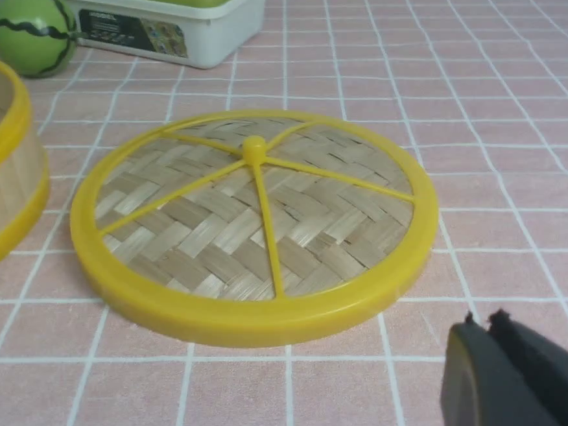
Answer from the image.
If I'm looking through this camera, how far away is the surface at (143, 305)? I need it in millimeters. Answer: 292 mm
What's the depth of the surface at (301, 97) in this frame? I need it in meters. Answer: 0.514 m
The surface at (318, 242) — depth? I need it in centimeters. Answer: 31.6 cm
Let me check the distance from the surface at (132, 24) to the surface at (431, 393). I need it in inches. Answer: 17.4 in
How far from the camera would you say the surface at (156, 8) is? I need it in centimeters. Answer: 53.5 cm
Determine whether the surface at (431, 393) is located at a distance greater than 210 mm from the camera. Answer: yes
